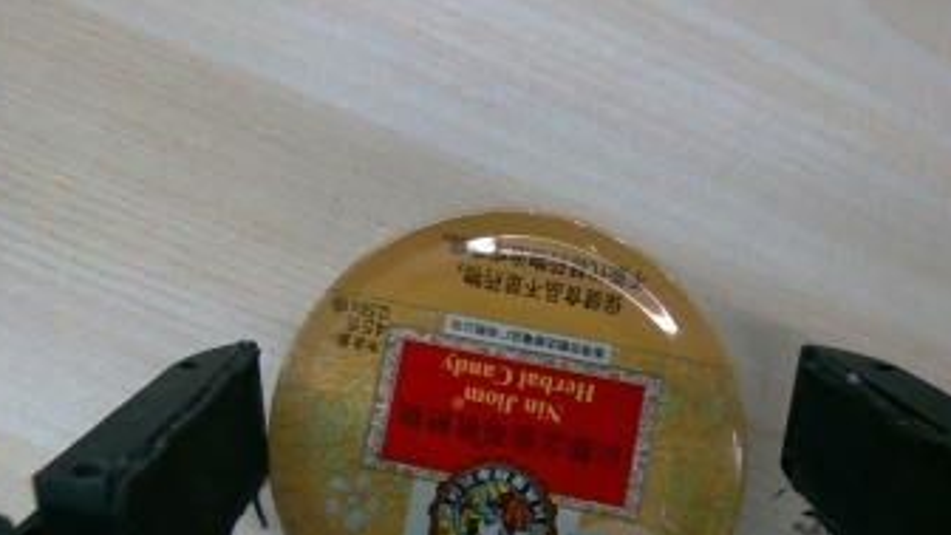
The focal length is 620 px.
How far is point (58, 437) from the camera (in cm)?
11.3
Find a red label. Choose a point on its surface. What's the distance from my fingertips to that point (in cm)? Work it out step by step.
Where the fingertips would meet: pixel (519, 381), depth ≈ 11.2 cm
Red label: pixel (482, 406), depth ≈ 8.6 cm
Forward = object depth - fingertip depth = 8.6 - 11.2 = -2.6 cm
Right of the fingertips ≈ -0.7 cm
Down from the fingertips ≈ 0.2 cm
Total distance = √(forward² + right² + down²) = √((-2.6)² + (-0.7)² + 0.2²) = 2.7 cm
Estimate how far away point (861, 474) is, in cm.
7.6
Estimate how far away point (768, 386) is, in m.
0.113
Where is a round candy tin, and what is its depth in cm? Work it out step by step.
Location: (508, 431)
Edges: (273, 443), (740, 443)
Apparent size = 740 - 273 = 467 px
Physical size ≈ 6.6 cm
Depth = focal length × physical size / apparent size = 620 × 6.6 / 467 = 8.8 cm
